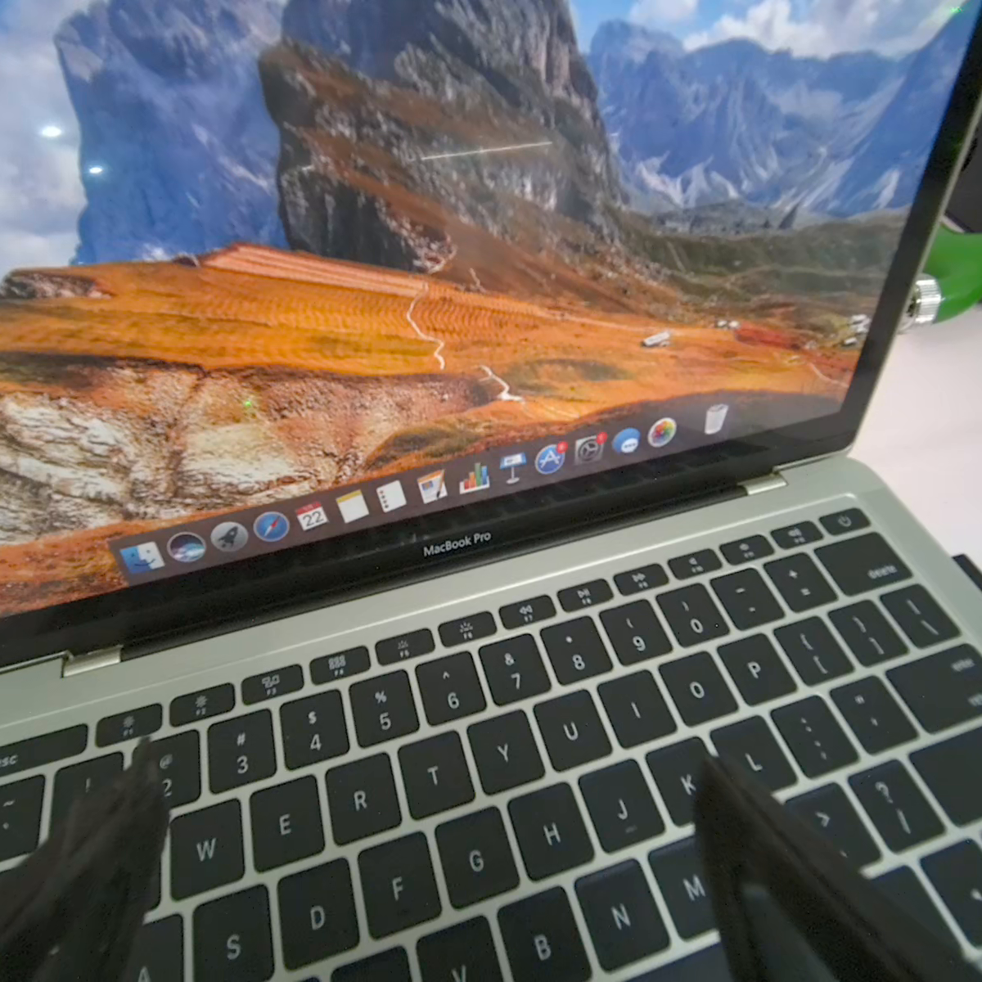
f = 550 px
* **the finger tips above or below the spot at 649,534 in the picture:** below
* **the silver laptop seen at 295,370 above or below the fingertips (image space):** above
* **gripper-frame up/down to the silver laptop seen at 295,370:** up by 0.050 metres
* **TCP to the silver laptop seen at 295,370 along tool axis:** 0.067 metres
